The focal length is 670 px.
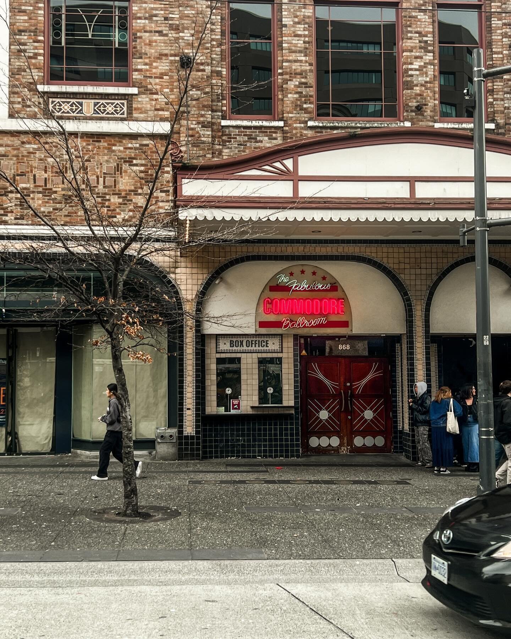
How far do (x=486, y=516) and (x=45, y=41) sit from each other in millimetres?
11953

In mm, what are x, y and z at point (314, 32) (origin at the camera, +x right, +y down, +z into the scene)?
(1196, -5848, 13695)

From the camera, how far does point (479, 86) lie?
888 centimetres

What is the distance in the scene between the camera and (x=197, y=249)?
489 inches

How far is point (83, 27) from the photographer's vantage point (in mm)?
13289

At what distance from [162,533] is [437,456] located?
20.5 feet

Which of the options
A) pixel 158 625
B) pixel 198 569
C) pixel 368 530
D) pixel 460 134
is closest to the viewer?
pixel 158 625

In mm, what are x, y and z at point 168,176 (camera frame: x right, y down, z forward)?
(-1708, -2811, 13242)

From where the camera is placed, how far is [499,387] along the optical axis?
11.2 meters

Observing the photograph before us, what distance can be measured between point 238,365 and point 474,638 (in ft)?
28.3

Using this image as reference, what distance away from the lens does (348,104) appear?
1377cm

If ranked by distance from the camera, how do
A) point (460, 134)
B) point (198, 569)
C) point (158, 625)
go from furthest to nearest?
point (460, 134), point (198, 569), point (158, 625)

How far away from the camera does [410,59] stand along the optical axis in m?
13.8

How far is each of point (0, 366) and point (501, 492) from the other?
1027 centimetres

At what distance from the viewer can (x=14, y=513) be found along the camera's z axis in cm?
888

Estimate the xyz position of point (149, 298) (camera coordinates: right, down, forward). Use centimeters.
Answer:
(-195, -38, 1241)

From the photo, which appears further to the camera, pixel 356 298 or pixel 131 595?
pixel 356 298

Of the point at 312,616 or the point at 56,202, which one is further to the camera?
the point at 56,202

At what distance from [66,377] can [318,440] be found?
5.26m

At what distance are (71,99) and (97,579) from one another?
31.6ft

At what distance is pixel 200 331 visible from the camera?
13109 millimetres

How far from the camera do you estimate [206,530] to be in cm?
814

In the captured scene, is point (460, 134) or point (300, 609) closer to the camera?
point (300, 609)
